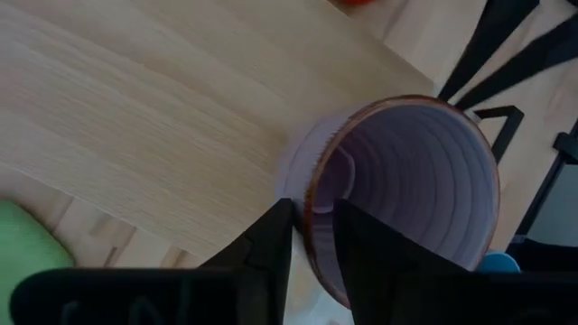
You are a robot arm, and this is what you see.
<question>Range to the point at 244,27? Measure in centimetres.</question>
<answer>Its depth is about 19.6 centimetres.</answer>
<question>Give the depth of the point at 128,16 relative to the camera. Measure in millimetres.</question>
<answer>181 millimetres, roughly.</answer>
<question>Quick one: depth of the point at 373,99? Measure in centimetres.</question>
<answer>The point at 373,99 sits about 21.9 centimetres away.</answer>
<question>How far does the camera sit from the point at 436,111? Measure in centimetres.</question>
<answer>Roughly 11.7 centimetres.</answer>
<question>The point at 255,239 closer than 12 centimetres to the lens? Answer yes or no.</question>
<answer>Yes</answer>
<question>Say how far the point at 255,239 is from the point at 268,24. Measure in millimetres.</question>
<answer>172 millimetres or so.</answer>
